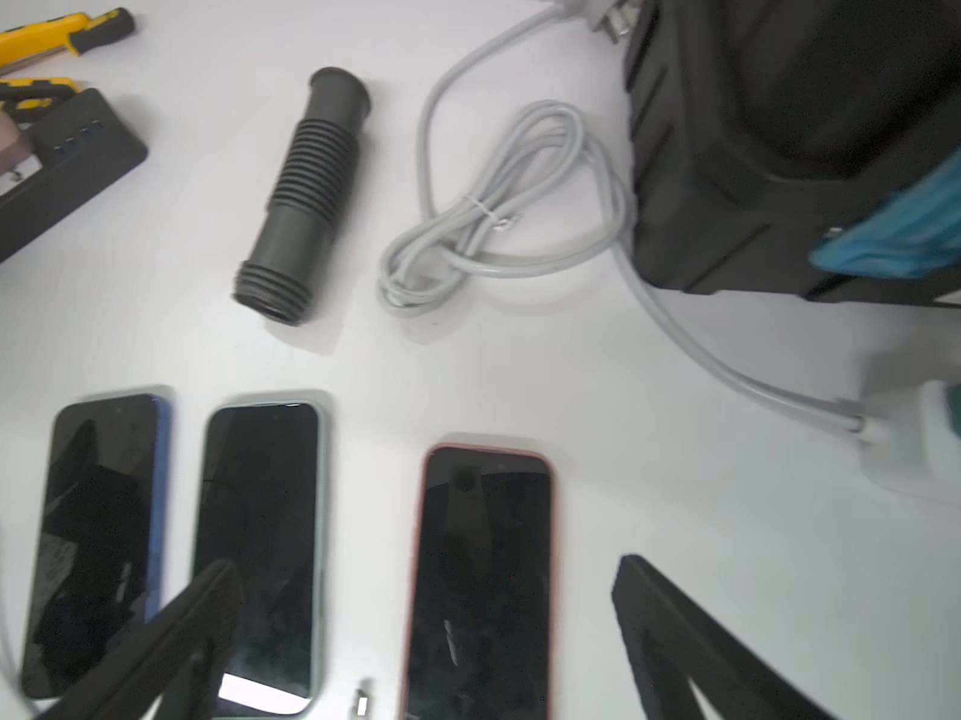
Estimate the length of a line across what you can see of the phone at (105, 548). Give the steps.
Actual span ≈ 7.5 cm
Edge pixels: (38, 540), (161, 555)
Span in the image = √((161 - 38)² + (555 - 540)²) = 124 px
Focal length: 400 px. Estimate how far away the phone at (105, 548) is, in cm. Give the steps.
Depth = focal length × actual span / span in the image = 400 × 7.5 / 124 = 24.2 cm
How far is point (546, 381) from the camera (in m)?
0.25
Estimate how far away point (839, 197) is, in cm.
14.6
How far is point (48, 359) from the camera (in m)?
0.28
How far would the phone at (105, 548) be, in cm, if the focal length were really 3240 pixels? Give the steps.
Depth = focal length × actual span / span in the image = 3240 × 7.5 / 124 = 196.0 cm
